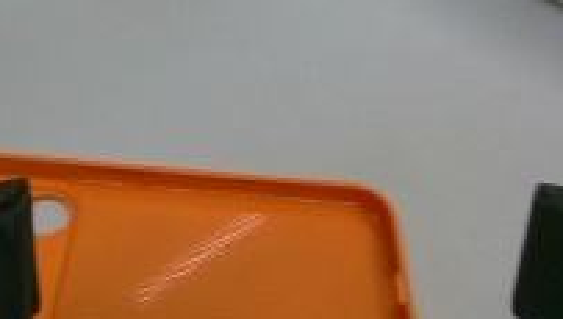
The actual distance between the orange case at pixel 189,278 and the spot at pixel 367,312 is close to 57 mm.
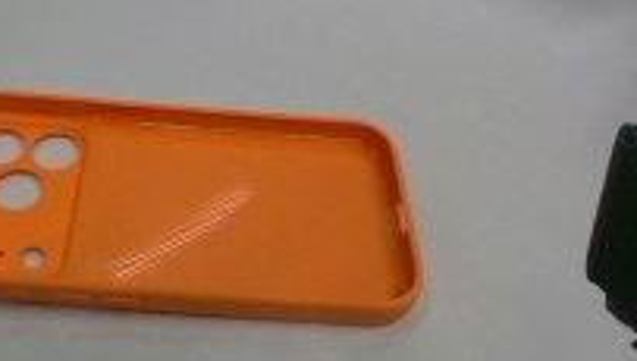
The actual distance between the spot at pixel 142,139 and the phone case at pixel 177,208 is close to 32 mm.
